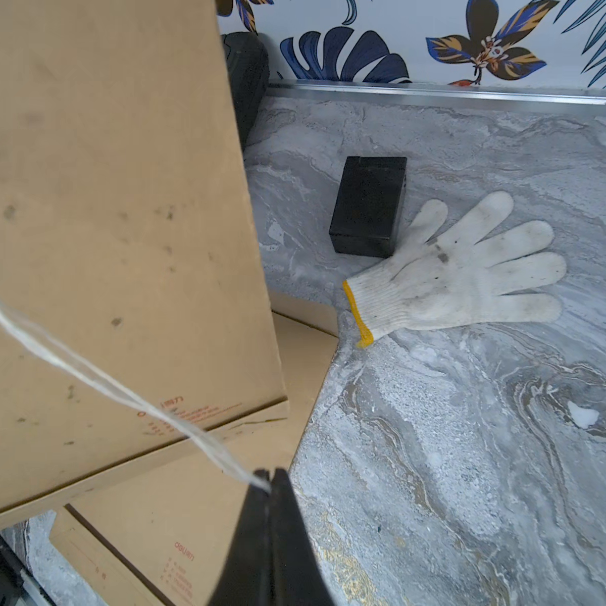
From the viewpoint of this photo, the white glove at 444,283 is 14.3 in away.
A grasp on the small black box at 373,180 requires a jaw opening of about 2.8 in.
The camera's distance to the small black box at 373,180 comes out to 15.4 in.
